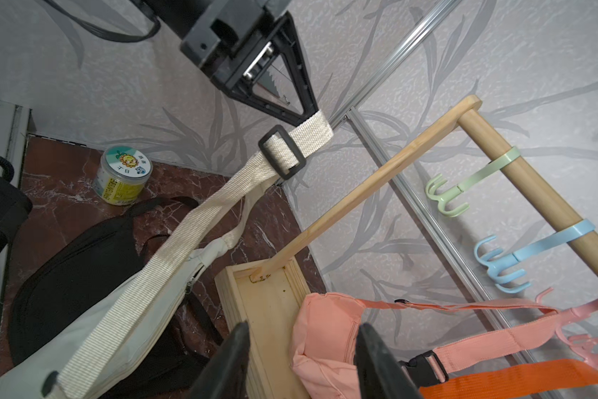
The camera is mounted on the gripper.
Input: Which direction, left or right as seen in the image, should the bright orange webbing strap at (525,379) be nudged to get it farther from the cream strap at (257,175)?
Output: right
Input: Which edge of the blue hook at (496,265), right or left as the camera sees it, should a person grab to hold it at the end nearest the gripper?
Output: left
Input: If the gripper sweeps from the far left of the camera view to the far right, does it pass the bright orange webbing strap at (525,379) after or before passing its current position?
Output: after
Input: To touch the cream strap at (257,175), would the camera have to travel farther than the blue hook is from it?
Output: no
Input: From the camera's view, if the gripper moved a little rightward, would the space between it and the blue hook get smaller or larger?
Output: smaller
